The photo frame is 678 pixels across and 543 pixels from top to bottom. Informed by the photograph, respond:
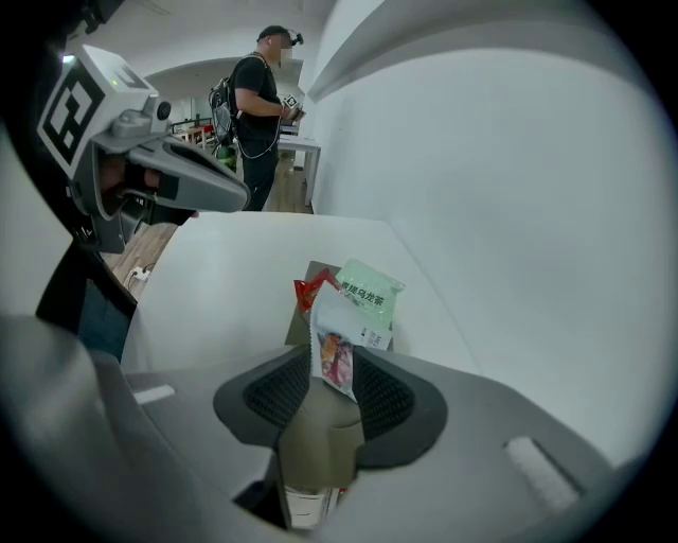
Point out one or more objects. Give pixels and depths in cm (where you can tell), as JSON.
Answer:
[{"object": "green packet", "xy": [369, 295], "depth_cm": 19.9}, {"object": "red packet", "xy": [310, 288], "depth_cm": 18.3}, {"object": "white printed packet", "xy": [337, 340]}]

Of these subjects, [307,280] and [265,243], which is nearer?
[307,280]

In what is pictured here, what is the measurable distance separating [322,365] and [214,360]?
155 millimetres

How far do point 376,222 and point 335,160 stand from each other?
0.887m

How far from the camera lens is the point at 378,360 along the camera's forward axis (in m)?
0.079

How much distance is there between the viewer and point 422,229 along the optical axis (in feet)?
1.273

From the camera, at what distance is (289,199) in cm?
234.1

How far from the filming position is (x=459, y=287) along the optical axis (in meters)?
0.292

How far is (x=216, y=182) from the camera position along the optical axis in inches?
3.84

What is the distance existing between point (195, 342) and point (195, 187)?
205 millimetres

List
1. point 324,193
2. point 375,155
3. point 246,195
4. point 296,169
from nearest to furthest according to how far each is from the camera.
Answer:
point 246,195 → point 375,155 → point 324,193 → point 296,169

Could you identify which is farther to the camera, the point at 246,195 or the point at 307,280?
the point at 307,280

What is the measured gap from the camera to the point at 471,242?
26.2 centimetres

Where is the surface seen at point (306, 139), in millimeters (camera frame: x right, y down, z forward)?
(-416, -1784, 1867)

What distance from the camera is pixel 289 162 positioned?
341.4 cm

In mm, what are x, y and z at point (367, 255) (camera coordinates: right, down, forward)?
(73, -31, 380)

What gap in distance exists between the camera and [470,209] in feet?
0.840

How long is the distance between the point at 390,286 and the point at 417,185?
13.61 inches
